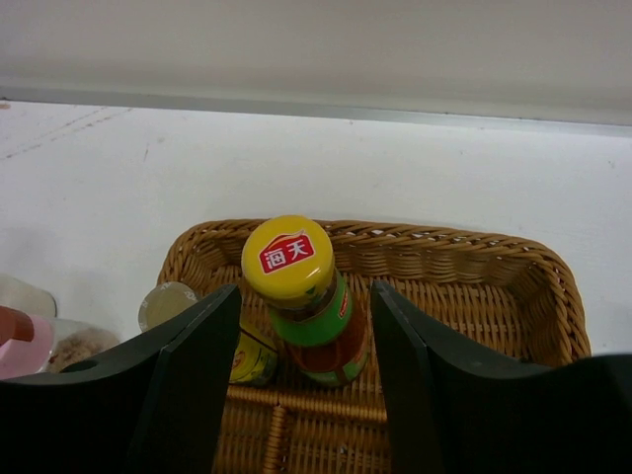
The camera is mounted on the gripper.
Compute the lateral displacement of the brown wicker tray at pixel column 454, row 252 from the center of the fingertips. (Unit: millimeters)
105 mm to the right
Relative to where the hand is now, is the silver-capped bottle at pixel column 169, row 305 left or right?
left
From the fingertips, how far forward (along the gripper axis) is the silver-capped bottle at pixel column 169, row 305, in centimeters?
~0.9 cm
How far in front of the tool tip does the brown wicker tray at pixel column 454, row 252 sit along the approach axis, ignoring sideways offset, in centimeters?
~9.2 cm
